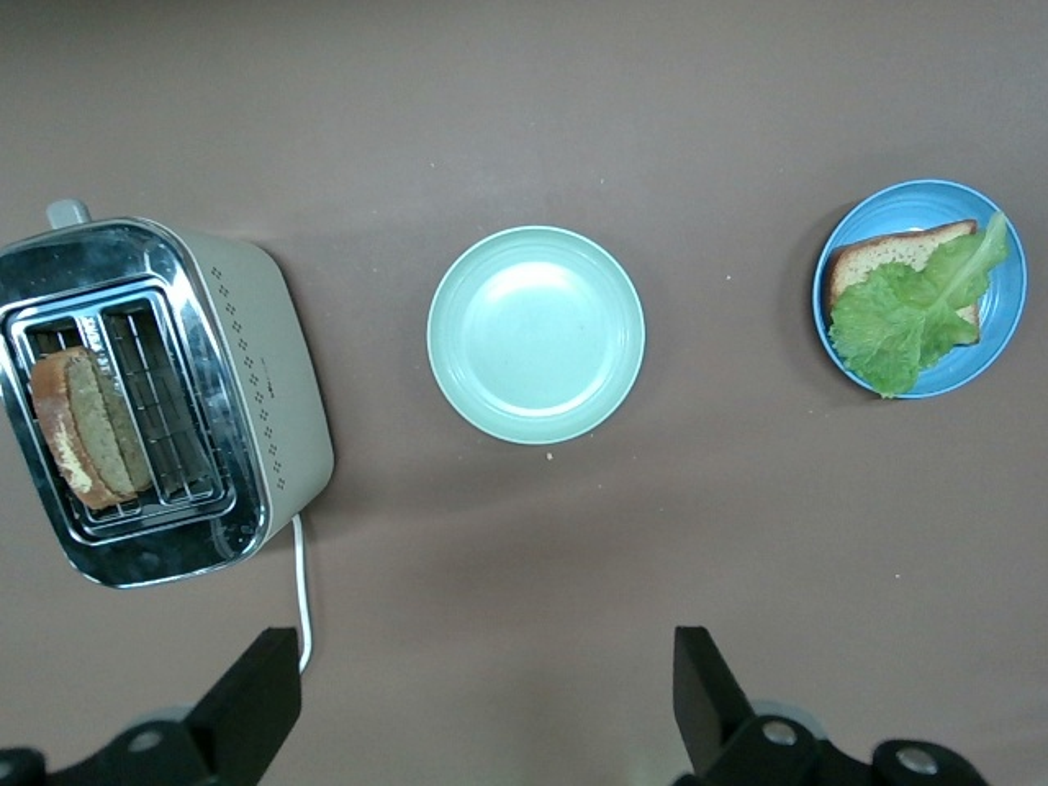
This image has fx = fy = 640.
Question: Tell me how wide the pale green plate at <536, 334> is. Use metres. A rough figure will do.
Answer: Around 0.20 metres

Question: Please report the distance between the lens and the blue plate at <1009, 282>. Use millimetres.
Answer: Around 585 millimetres

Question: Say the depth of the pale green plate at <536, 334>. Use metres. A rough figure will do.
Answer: Around 0.59 metres

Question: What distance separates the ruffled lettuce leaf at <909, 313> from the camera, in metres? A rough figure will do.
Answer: Around 0.56 metres

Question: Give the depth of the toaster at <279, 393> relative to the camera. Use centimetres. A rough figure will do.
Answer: Around 50 centimetres

